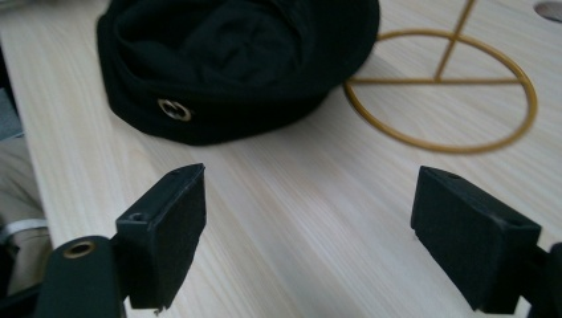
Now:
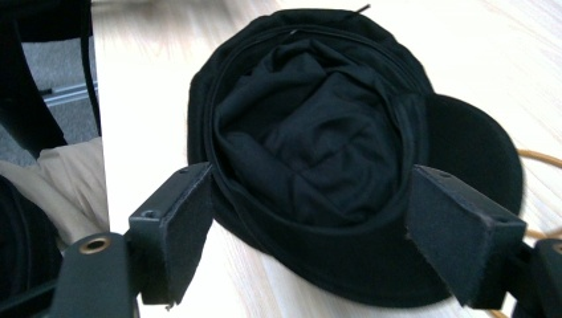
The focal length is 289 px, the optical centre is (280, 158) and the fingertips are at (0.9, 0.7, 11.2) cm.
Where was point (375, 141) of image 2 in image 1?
[271, 31]
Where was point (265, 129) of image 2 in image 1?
[175, 43]
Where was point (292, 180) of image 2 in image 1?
[200, 69]
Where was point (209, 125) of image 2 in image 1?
[114, 38]
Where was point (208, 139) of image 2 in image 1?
[114, 50]
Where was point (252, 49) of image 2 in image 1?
out of view
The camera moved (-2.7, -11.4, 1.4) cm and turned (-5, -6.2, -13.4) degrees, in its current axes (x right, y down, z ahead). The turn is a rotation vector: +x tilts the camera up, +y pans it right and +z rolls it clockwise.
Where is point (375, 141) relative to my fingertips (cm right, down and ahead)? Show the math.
In image 1: (271, 31)
Lens distortion: small
With the camera's turn undone = (271, 31) rotated by (5, 6.2, 13.4) degrees = (337, 4)
Disparity in y = 4 - 141 = -137 px
Pixels from centre = 4 - 158 = -154 px
Depth = (focal length * move down - pixels from centre * move ahead) / disparity = (289 * (-11.4) - (-154) * 1.4) / (-137) = (-3294.6 - (-215.6)) / (-137) = -3079 / (-137) = 22.5 cm
Right of the camera = (x - centre x) * depth / focal length = (375 - 280) * 22.5 / 289 = 7.4 cm
Down from the camera = (y - centre y) * depth / focal length = (141 - 158) * 22.5 / 289 = -1.3 cm
Offset = (right, down, depth) - fingertips = (7.4, -1.3, 22.5) - (0.9, 0.7, 11.2) = (6.5, -2.0, 11.3) cm
Is that point where the fingertips would close? no
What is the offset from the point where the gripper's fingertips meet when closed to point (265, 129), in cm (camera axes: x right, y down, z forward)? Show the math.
In image 1: (175, 43)
Lens distortion: small
With the camera's turn undone = (175, 43) rotated by (5, 6.2, 13.4) degrees = (238, -2)
Disparity in y = -2 - 129 = -131 px
Pixels from centre = -2 - 158 = -160 px
Depth = (focal length * move down - pixels from centre * move ahead) / disparity = (289 * (-11.4) - (-160) * 1.4) / (-131) = (-3294.6 - (-224)) / (-131) = -3070.6 / (-131) = 23.4 cm
Right of the camera = (x - centre x) * depth / focal length = (265 - 280) * 23.4 / 289 = -1.2 cm
Down from the camera = (y - centre y) * depth / focal length = (129 - 158) * 23.4 / 289 = -2.3 cm
Offset = (right, down, depth) - fingertips = (-1.2, -2.3, 23.4) - (0.9, 0.7, 11.2) = (-2.1, -3.0, 12.2) cm
Is that point where the fingertips would close? no
